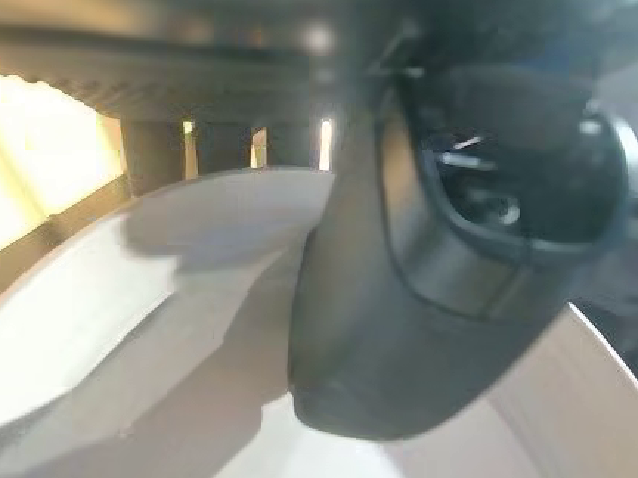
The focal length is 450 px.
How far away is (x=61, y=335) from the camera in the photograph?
0.278 ft

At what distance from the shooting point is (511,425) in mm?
121

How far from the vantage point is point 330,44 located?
6.6 centimetres

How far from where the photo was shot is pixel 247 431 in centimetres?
9.5

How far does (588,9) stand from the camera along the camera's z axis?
0.07m

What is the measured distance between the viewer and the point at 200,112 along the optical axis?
9.4cm

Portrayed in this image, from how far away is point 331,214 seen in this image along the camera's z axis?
0.08 m

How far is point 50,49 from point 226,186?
4.2 cm

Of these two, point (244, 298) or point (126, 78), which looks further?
point (244, 298)

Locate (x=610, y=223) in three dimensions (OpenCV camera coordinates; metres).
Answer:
(0.040, -0.002, 0.066)

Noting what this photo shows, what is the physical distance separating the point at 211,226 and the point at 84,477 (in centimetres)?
5.6

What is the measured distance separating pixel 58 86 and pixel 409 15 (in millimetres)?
51

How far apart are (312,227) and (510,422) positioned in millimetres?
74

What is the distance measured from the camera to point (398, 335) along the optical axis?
2.88 inches

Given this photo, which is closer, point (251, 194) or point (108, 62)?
point (108, 62)

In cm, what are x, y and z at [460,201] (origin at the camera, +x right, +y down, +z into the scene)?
(1.9, -0.5, 6.4)
